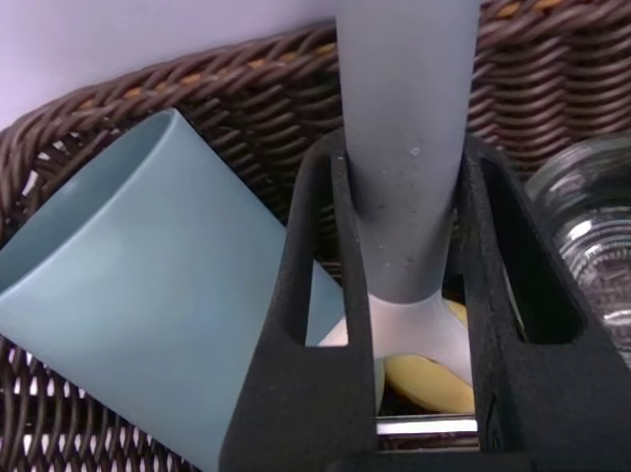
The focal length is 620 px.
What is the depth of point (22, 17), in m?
0.17
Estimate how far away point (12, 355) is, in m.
0.17
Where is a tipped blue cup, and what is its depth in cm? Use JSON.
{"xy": [129, 280], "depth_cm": 13.8}
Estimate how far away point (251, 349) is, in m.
0.16
